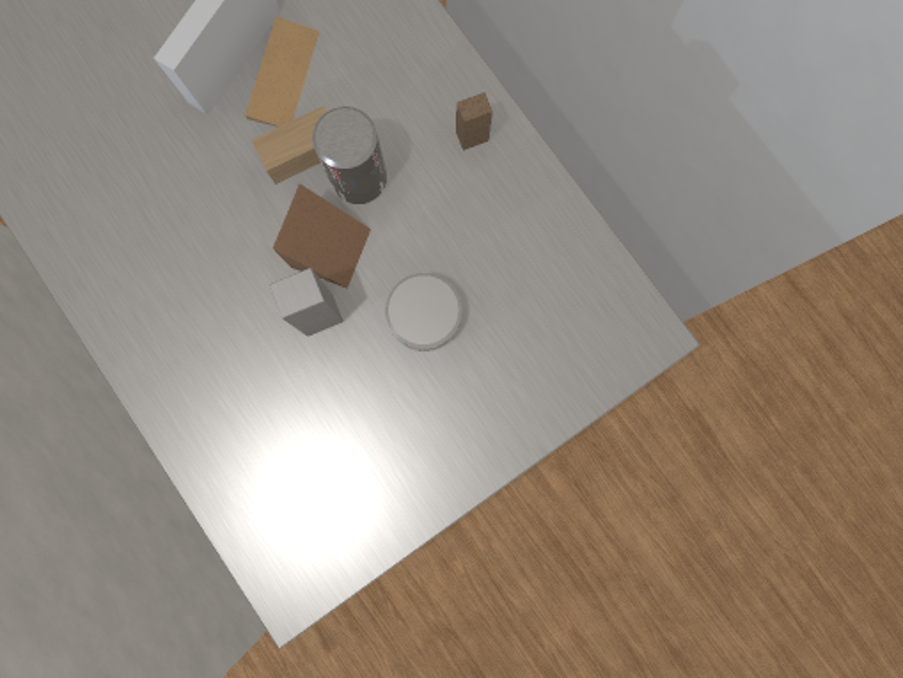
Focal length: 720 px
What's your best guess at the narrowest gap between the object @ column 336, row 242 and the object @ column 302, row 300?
~0.012 metres.

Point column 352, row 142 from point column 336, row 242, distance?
~0.124 metres.

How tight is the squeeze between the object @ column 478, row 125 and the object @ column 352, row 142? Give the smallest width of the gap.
~0.093 metres.

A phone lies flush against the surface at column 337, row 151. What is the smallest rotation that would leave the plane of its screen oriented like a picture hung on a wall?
~89 degrees.

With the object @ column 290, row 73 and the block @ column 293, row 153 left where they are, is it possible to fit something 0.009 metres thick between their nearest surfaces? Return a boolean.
True

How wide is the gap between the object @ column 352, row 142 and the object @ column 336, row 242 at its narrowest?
~0.019 metres.

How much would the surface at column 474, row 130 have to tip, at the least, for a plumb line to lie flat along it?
~0 degrees.

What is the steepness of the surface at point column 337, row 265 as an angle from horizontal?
~50 degrees.

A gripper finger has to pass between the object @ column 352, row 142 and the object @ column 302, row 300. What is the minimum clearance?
~0.108 metres.

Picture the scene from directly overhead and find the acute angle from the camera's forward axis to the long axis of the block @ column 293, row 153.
~63 degrees.

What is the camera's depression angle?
~82 degrees.

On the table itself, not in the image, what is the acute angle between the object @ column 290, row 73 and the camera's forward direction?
~14 degrees.

